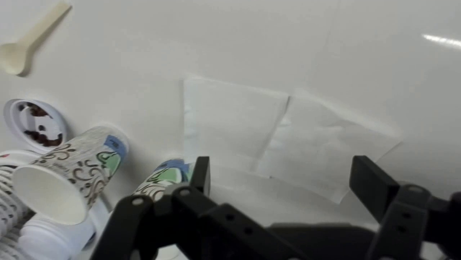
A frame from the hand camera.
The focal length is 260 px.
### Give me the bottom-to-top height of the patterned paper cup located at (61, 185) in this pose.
Around 4.5 inches.

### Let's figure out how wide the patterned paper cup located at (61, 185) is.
Around 3.0 inches.

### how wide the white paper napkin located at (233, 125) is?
Around 4.5 inches.

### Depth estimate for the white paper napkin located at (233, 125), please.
Around 13.0 inches.

